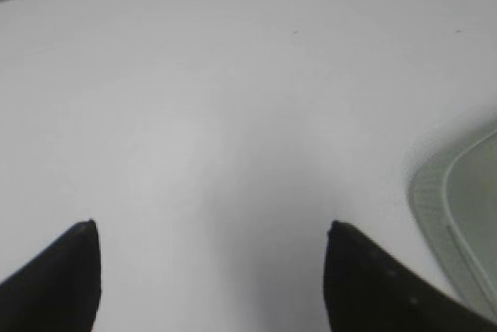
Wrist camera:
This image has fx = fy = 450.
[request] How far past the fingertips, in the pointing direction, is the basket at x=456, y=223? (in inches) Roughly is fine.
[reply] approximately 6 in
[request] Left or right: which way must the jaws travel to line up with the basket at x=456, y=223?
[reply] right
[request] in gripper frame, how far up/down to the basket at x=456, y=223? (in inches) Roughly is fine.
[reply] down 3 in
